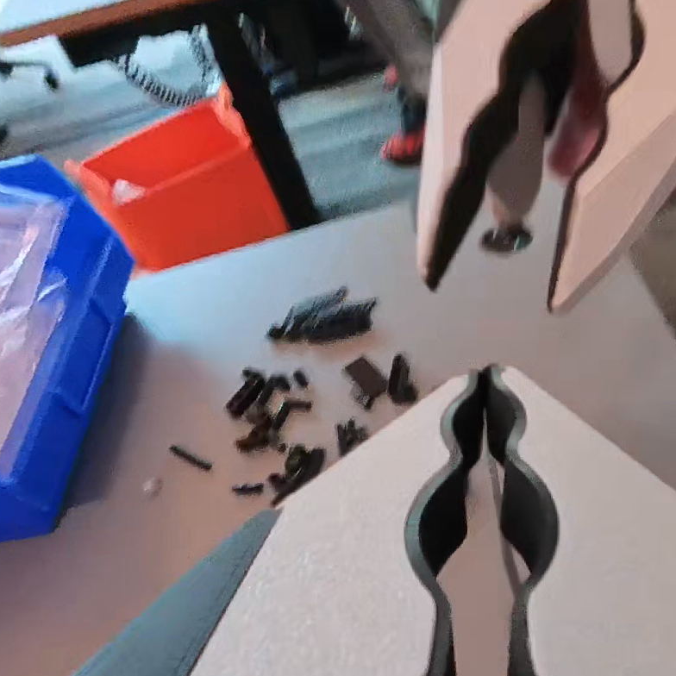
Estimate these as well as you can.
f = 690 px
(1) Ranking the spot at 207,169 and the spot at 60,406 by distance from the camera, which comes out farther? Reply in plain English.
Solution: I'd go with the spot at 207,169.
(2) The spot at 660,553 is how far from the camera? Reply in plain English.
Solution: It's 77 mm away.
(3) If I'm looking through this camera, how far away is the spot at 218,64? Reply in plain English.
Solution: The camera is 1546 mm from the spot at 218,64.
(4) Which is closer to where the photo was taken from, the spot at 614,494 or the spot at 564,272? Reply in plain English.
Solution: Pretty sure it's the spot at 614,494.
